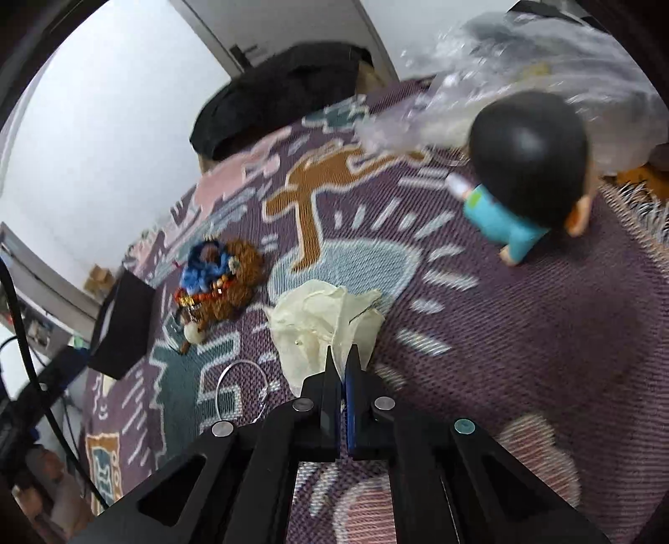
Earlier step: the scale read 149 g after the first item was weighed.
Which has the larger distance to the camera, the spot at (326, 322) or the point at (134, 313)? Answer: point at (134, 313)
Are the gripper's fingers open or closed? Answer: Closed or nearly closed
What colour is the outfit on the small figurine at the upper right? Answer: Turquoise blue
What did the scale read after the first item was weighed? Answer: 149 g
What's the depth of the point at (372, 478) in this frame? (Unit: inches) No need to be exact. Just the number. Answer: 4
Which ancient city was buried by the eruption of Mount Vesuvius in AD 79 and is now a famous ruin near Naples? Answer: Pompeii
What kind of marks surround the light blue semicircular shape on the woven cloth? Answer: Short pale dashes, like rays
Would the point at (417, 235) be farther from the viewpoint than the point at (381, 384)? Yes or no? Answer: Yes
